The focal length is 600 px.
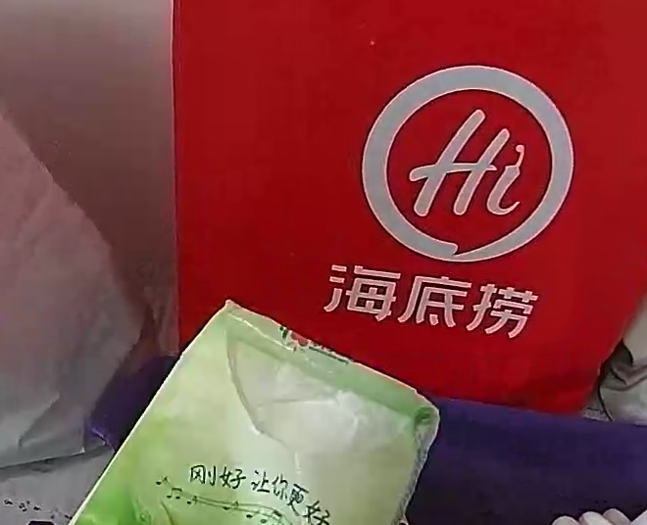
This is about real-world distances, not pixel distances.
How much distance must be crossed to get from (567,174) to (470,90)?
0.06 meters

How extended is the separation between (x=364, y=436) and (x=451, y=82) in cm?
14.6

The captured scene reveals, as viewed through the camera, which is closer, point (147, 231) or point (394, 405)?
point (394, 405)

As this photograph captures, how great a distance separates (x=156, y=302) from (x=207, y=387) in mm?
196

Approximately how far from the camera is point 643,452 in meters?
0.30

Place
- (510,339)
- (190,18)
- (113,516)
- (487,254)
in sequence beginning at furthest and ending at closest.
(510,339) → (487,254) → (190,18) → (113,516)

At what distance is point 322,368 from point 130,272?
198 mm

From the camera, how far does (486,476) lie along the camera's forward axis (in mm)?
291

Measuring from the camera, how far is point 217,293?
10.54 inches

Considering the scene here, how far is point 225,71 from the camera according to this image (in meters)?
0.21

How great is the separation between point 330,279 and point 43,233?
0.395 feet

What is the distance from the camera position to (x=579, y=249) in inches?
9.89

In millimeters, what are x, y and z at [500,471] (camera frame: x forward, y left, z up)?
(293, -96, -104)

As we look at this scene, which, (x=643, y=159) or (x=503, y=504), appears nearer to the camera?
(x=643, y=159)

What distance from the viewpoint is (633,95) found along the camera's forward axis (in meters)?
0.21

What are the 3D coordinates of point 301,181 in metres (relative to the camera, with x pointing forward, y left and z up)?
(0.234, 0.008, 0.031)

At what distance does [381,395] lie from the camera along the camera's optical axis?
114mm

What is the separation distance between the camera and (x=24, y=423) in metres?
0.23

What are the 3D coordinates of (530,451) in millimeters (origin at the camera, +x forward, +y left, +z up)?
(295, -112, -94)

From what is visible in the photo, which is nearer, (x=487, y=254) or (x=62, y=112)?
(x=487, y=254)

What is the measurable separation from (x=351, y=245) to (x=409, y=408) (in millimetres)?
141

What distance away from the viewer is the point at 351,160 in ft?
0.75

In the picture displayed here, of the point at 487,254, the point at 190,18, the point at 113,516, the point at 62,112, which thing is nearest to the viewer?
the point at 113,516
